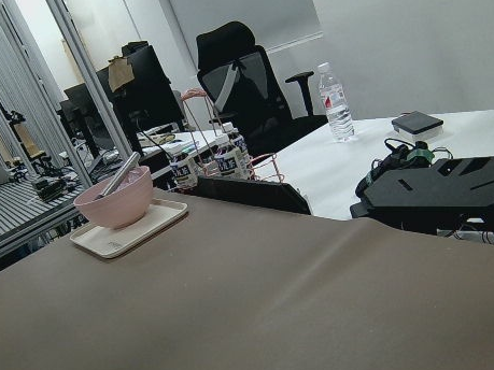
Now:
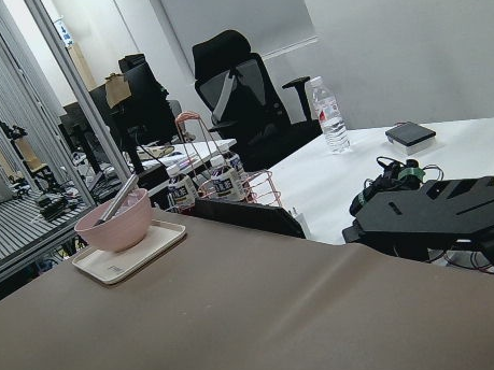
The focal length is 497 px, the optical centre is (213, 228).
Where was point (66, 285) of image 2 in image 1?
[62, 259]
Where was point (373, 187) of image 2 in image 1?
[382, 167]
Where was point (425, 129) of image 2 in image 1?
[432, 118]
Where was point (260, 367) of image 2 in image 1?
[265, 334]
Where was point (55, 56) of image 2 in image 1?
[62, 30]
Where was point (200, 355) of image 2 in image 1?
[202, 323]
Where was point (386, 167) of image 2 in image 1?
[394, 149]
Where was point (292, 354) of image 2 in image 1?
[298, 322]
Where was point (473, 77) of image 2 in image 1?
[477, 78]
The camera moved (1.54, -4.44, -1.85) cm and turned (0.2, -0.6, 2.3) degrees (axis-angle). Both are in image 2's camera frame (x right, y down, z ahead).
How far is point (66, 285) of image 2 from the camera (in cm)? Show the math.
Same point in image 1: (62, 259)
Lens distortion: small
Without the rotation = (62, 259) rotated by (-0.2, 0.6, -2.3) degrees = (69, 267)
Parallax in y = 267 - 285 = -18 px
Pixels from centre = 267 - 228 = 39 px
Depth = (focal length * move down - pixels from centre * move ahead) / parallax = (497 * (-4.44) - 39 * (-1.85)) / (-18) = (-2206.68 - (-72.15)) / (-18) = -2134.53 / (-18) = 118.6 cm
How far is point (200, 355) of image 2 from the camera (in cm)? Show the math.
Same point in image 1: (202, 323)
Lens distortion: small
Without the rotation = (202, 323) rotated by (-0.2, 0.6, -2.3) degrees = (211, 325)
Parallax in y = 325 - 355 = -30 px
Pixels from centre = 325 - 228 = 97 px
Depth = (focal length * move down - pixels from centre * move ahead) / parallax = (497 * (-4.44) - 97 * (-1.85)) / (-30) = (-2206.68 - (-179.45)) / (-30) = -2027.23 / (-30) = 67.6 cm
